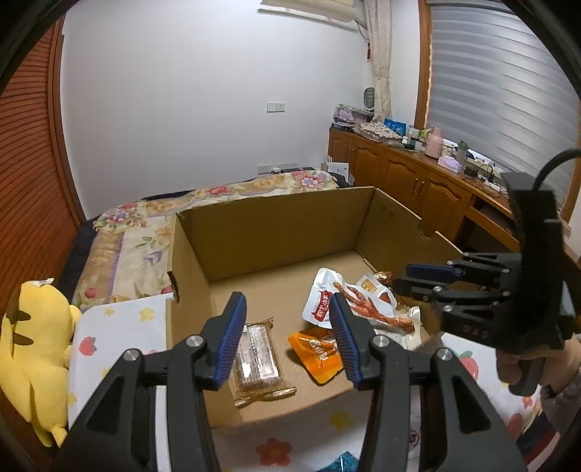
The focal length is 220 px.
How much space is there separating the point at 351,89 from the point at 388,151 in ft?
3.22

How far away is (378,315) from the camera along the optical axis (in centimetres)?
24.9

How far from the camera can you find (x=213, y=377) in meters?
0.06

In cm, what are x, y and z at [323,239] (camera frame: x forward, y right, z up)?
(35.7, 5.6, 0.2)

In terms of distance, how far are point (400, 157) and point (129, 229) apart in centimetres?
170.4

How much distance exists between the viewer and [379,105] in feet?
5.29

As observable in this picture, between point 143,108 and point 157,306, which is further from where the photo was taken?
point 143,108

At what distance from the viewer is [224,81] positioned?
1.42 meters

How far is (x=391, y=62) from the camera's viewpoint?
55.42 inches

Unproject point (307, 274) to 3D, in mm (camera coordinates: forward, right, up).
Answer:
(347, 29, -52)

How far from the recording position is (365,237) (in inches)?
14.71

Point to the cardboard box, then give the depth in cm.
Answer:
(275, 232), 31.4 cm

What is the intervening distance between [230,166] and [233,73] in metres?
0.85

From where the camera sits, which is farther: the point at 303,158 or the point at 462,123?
the point at 303,158

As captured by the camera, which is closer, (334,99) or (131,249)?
(131,249)

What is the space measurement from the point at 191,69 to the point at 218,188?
43.51 inches

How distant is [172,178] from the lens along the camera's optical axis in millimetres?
1710

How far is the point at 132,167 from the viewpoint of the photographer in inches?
58.34
